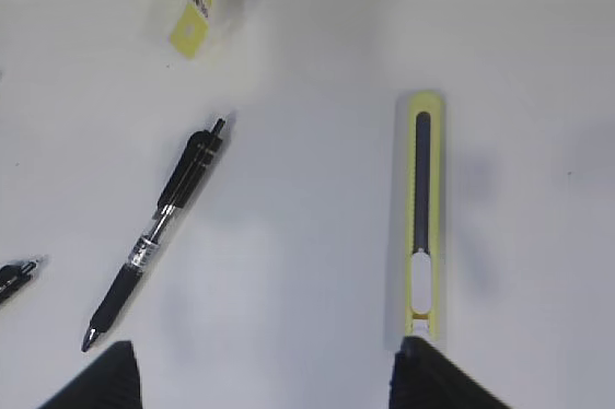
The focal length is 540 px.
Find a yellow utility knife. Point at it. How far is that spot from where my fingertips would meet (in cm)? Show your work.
Where the fingertips would meet: pixel (261, 354), depth: about 12.1 cm
Yellow utility knife: pixel (424, 166), depth: about 25.0 cm
Forward = object depth - fingertip depth = 25.0 - 12.1 = 12.9 cm
Right of the fingertips: about 7.4 cm
Down from the fingertips: about -6.0 cm
Straight-line distance = sqrt(forward^2 + right^2 + down^2) = sqrt(12.9^2 + 7.4^2 + (-6.0)^2) = 16.0 cm
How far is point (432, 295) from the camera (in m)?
0.247
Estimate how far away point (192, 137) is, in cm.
27.8
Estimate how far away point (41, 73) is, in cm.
31.3
